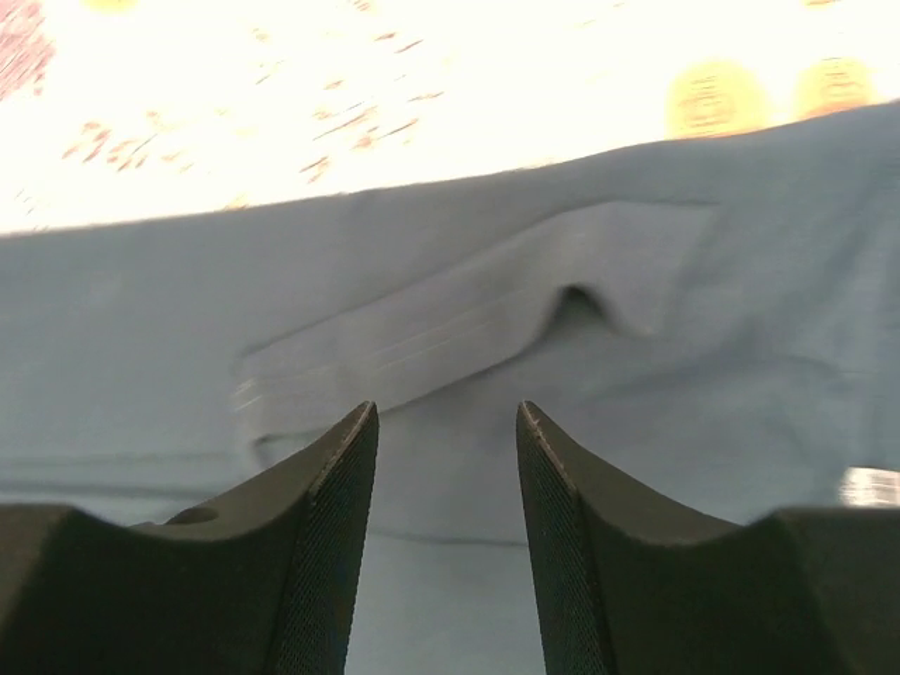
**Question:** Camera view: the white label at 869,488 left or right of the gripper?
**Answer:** right

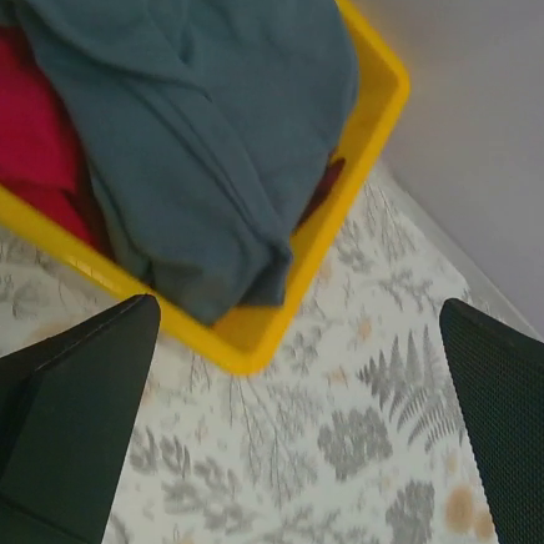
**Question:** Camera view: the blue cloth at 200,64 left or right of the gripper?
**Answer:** left

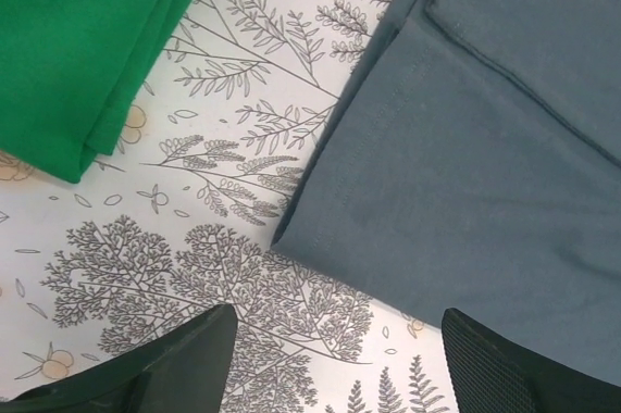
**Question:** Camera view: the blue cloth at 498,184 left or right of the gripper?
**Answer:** right

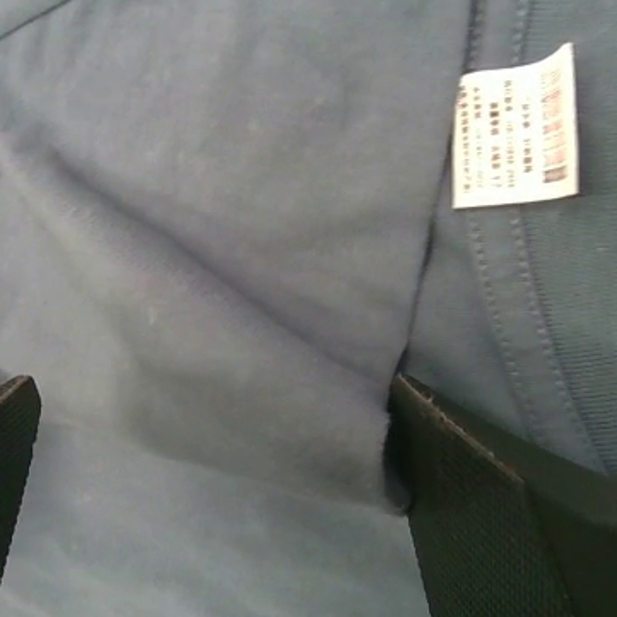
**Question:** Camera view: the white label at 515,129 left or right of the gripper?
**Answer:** right

